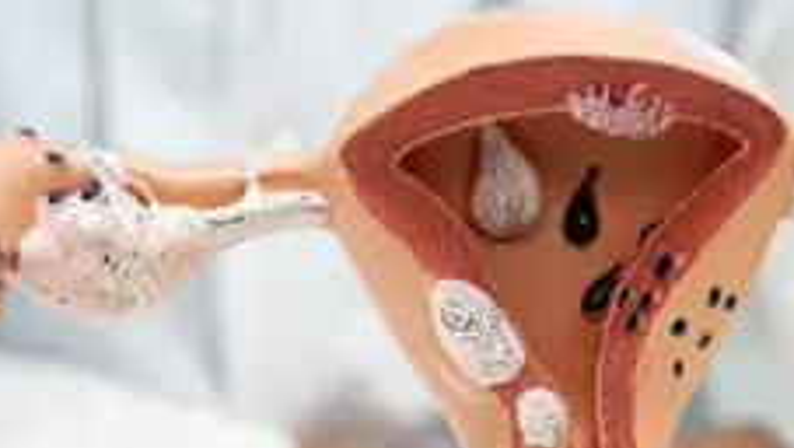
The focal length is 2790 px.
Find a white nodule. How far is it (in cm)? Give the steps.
Location: (505, 187)
Edges: (494, 124), (512, 236)
Apparent size = sqrt((512 - 494)^2 + (236 - 124)^2) = 113 px
Physical size ≈ 2.1 cm
Depth = focal length * physical size / apparent size = 2790 * 2.1 / 113 = 51.8 cm
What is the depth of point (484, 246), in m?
0.52
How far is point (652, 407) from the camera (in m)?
0.53
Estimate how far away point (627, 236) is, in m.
0.52
